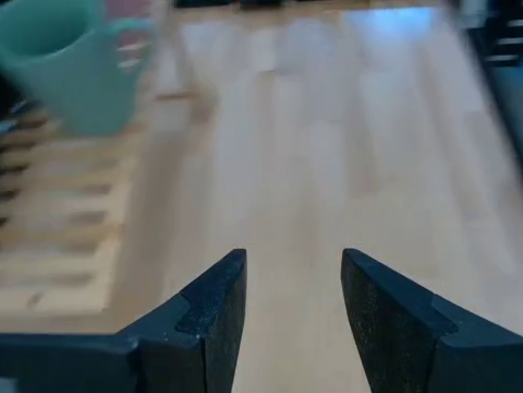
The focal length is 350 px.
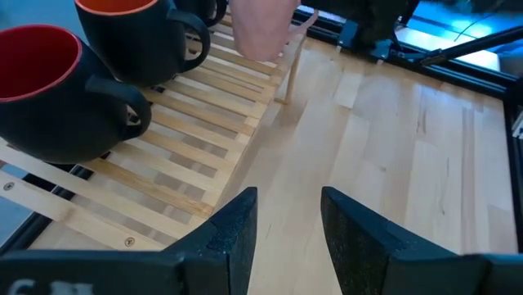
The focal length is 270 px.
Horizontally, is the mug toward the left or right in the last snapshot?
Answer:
Left
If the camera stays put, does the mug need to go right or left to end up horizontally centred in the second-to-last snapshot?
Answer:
Right
